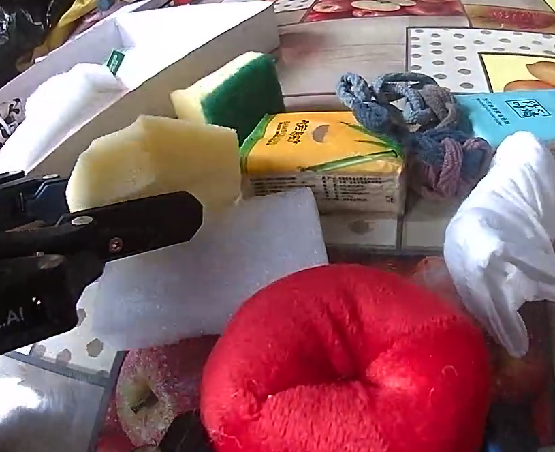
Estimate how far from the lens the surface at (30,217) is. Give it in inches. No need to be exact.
It's roughly 6in from the lens.

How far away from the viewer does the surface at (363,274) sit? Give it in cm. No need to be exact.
The camera is 10cm from the surface at (363,274).

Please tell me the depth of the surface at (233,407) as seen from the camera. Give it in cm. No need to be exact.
Close to 8cm.

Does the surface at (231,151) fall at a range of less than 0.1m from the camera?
No

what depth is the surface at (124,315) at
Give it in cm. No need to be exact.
About 14cm from the camera.

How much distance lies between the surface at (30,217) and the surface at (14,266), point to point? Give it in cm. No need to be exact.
They're about 7cm apart.

